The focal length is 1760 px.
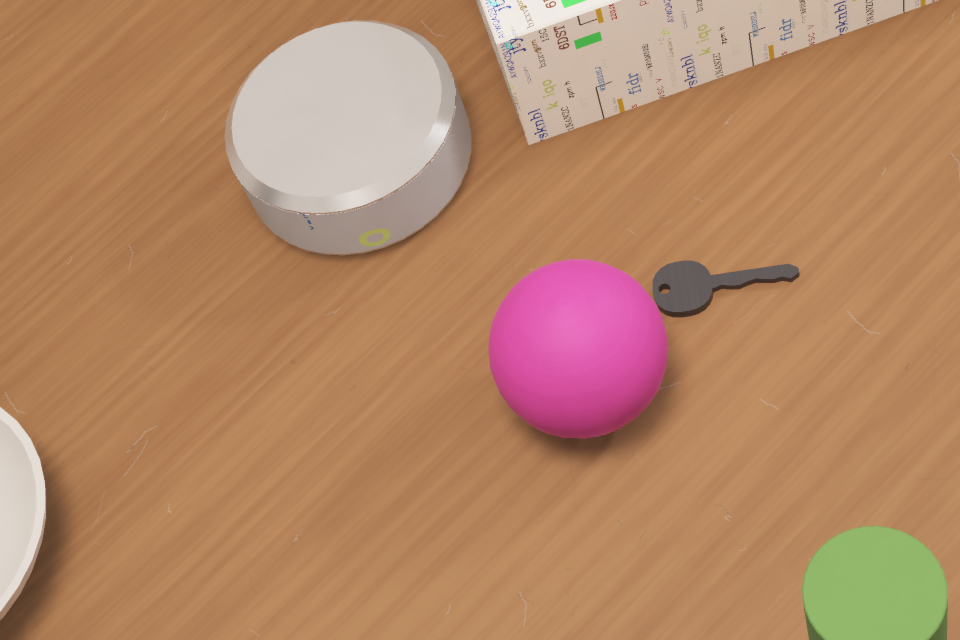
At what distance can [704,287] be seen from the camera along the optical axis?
1.928 feet

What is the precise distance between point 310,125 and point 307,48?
3.6cm

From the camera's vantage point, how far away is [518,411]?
21.63 inches

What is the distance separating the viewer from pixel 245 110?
62.9cm

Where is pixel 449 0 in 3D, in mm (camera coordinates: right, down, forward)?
(-12, -124, 683)

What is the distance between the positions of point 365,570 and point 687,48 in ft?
0.70

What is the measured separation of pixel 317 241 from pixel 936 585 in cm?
28.7

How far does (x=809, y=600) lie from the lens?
0.41 metres

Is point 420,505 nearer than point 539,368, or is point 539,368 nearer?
point 539,368

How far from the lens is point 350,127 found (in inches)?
24.21

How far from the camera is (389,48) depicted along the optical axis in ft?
2.07

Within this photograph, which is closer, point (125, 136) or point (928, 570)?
point (928, 570)

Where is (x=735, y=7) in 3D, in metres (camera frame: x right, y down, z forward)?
(0.088, -0.108, 0.606)

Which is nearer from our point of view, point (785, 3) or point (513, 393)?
point (513, 393)

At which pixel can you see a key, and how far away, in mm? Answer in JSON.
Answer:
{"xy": [702, 285], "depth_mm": 588}

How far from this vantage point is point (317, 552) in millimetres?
572

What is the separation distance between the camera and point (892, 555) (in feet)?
1.33

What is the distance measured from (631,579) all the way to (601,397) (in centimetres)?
5.9
